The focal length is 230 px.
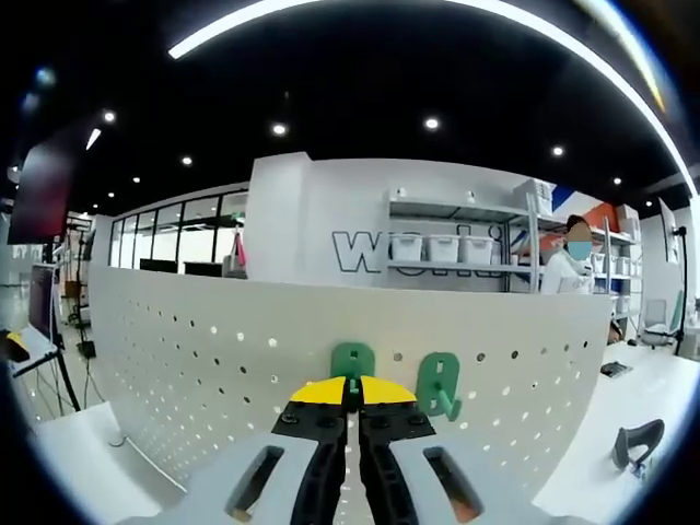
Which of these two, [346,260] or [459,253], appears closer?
[459,253]

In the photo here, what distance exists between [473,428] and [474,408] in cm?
1.8

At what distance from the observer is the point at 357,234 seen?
2.588 m

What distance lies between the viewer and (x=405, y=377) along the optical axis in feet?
0.404

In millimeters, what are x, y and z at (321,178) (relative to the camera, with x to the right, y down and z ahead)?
(-401, -1136, 2681)

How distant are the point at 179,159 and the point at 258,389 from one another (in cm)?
439.2

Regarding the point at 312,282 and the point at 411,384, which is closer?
the point at 411,384

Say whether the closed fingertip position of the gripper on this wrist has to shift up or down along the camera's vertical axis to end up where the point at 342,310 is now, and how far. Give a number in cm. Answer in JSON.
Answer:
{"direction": "up", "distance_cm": 3.3}

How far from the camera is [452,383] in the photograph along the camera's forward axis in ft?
0.387

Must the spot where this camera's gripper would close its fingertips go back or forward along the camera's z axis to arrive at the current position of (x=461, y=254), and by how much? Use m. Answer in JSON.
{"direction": "forward", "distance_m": 1.794}

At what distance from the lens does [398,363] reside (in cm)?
12.4

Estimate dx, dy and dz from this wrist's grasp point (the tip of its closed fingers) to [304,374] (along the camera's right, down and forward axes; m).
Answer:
(-0.042, 0.010, 0.005)

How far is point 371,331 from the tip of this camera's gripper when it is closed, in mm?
21

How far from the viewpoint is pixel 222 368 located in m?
0.142

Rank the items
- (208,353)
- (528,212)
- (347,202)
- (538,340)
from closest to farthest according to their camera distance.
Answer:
(538,340)
(208,353)
(528,212)
(347,202)

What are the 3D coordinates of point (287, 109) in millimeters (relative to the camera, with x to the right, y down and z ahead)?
(-780, -1890, 2156)

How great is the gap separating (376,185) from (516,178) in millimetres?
1967

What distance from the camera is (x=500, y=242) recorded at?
2.371 metres

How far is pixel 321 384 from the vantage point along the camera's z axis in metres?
0.101

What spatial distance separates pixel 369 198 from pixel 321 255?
2.833 feet

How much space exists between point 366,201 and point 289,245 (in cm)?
101.2

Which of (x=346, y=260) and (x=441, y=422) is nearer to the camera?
(x=441, y=422)

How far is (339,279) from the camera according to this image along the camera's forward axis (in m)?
2.585

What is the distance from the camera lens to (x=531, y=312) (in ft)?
0.367

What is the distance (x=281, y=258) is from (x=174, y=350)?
7.743 feet

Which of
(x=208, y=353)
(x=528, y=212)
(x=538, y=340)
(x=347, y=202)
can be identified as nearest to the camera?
(x=538, y=340)

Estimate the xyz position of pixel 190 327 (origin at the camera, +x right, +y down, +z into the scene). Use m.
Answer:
(-0.130, 0.045, 0.148)
